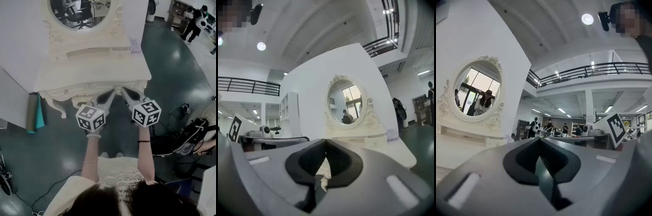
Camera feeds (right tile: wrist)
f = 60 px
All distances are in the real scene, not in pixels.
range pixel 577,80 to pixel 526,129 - 12.6 feet.
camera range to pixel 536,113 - 15.3 feet.
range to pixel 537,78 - 12.5 feet.
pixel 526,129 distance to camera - 12.5 feet.
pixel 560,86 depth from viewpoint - 9.0 feet.
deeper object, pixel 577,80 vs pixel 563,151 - Pixel 577,80.
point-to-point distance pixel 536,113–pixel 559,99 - 6.6 feet.
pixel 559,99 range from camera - 12.0 feet.
